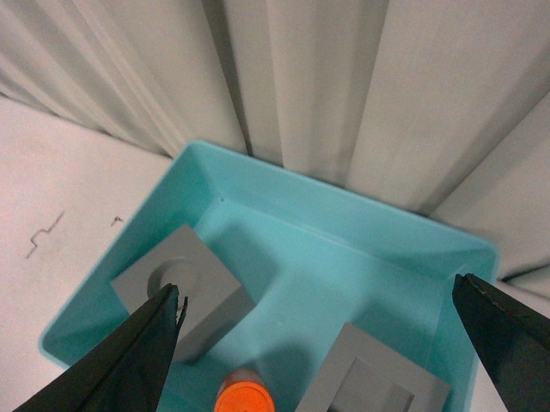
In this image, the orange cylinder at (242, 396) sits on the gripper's left.
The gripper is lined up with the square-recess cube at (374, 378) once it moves 0.070 metres to the right and 0.180 metres down.
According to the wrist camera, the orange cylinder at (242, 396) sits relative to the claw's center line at 0.190 metres down.
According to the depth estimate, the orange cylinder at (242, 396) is 0.266 metres from the camera.
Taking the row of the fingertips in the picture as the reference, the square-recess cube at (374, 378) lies below it.
